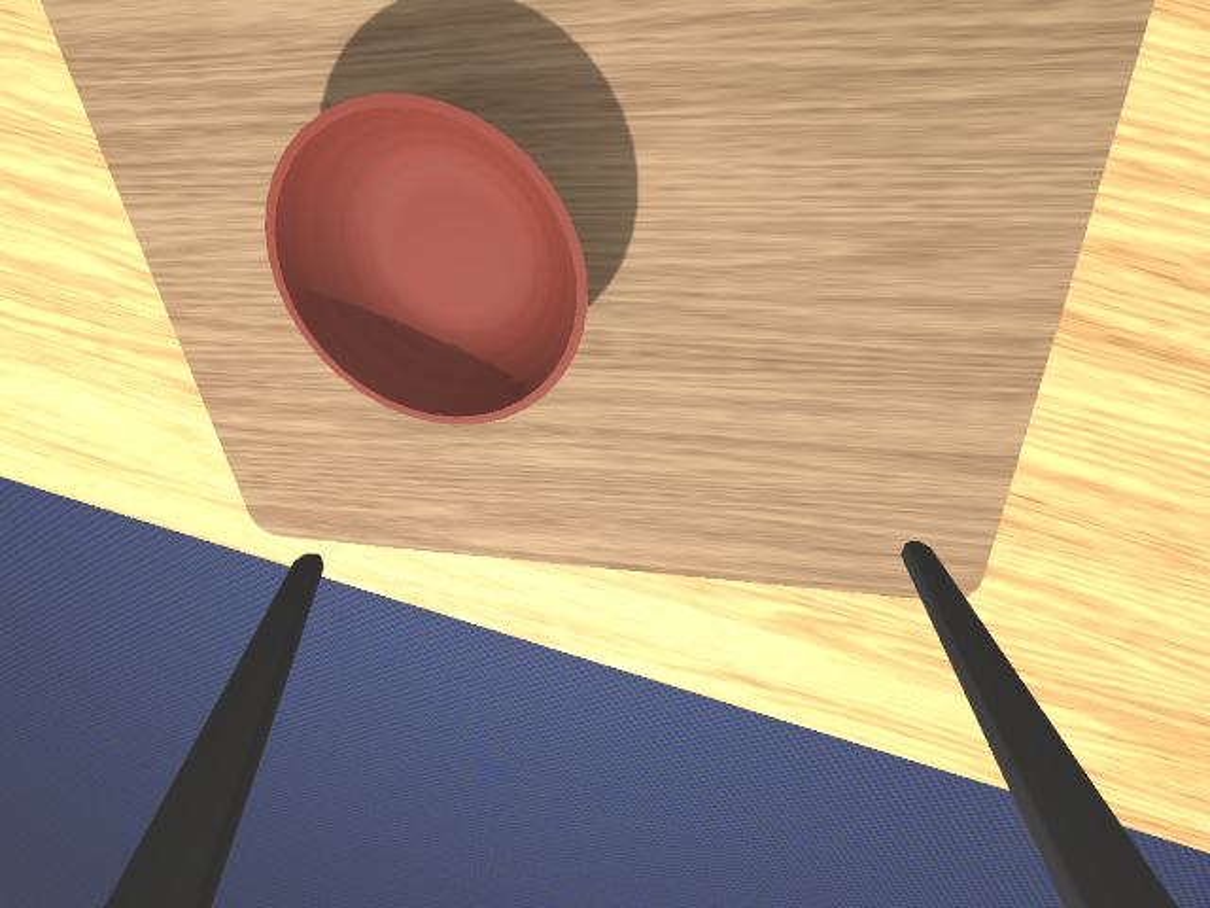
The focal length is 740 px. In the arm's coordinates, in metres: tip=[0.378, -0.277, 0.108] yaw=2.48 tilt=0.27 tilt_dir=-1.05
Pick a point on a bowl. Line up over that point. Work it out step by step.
Bowl: at (426, 258)
Spot straight below the gripper: (691, 300)
Gap right in the image ≈ -0.083 m
Gap up in the image ≈ 0.007 m
Image right, in the arm's axes = (cos(yaw), sin(yaw)) = (cos(2.48), sin(2.48)) = (-0.789, 0.614)
Image up, in the arm's axes = (-sin(yaw), cos(yaw)) = (-0.614, -0.789)
Move = gap right × image right + gap up × image up = -0.083 × (-0.789, 0.614) + 0.007 × (-0.614, -0.789) = (0.061, -0.056) m
New position = tip + move = (0.378, -0.277) + (0.061, -0.056) = (0.439, -0.333) m
Distance to move = √(0.061² + (-0.056)²) = 0.083 m
Lined up before moving (within 0.02 m)? 0.083 ≥ 0.02, so no
